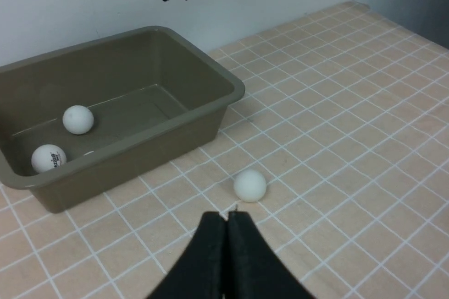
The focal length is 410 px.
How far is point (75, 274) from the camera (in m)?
0.432
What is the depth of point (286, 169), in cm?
57.1
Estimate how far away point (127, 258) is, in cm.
45.0
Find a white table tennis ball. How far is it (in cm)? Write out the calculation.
Pixel: (77, 117)
Edges: (62, 119), (93, 119)
Apparent size = 93 - 62 = 31 px
True size: about 4.1 cm
Depth = focal length * true size / apparent size = 410 * 4.1 / 31 = 54.2 cm
